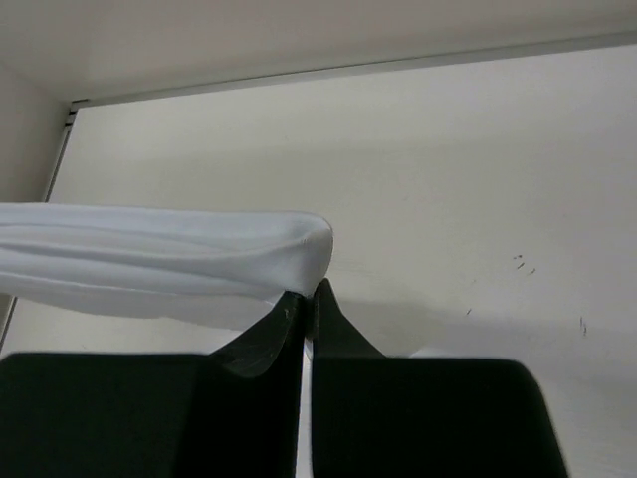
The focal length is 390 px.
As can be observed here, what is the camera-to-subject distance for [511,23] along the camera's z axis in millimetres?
529

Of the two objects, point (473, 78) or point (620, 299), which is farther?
point (473, 78)

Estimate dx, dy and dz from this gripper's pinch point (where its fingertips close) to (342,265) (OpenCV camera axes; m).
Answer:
(0.026, 0.020, 0.373)

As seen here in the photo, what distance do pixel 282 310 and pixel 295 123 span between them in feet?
1.783

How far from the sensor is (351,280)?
0.512 meters

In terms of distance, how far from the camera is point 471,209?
1.623 feet

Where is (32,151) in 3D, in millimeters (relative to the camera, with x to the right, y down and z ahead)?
(-587, -167, 767)

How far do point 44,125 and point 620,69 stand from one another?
39.21 inches

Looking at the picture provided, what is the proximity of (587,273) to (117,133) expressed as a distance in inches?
30.80

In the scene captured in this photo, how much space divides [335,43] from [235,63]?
0.594 ft

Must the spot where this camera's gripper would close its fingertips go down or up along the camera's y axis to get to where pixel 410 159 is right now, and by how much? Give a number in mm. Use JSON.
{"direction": "up", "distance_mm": 124}

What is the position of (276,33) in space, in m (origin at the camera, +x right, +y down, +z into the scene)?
(-0.078, -0.307, 0.587)

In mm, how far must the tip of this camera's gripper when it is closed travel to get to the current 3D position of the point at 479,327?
363

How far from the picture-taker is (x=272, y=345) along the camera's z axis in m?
0.085

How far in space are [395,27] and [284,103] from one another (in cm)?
20.3

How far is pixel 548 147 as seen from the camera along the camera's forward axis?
0.489 meters

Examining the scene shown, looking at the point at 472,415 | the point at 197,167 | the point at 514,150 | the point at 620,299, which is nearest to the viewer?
the point at 472,415

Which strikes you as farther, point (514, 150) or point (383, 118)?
point (383, 118)

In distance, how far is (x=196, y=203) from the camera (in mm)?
624

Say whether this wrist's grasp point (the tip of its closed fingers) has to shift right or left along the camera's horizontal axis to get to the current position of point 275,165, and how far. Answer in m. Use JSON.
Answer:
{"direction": "left", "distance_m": 0.075}

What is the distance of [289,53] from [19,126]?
1.811 ft

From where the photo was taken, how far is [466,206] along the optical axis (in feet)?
1.634

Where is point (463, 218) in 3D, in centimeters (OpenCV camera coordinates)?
(17.2, -2.2, 49.4)

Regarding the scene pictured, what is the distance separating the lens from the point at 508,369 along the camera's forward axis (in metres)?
0.033

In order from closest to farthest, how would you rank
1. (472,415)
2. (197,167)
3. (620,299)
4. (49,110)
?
(472,415) < (620,299) < (197,167) < (49,110)

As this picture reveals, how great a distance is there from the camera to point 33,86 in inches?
30.20

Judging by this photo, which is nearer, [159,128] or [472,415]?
[472,415]
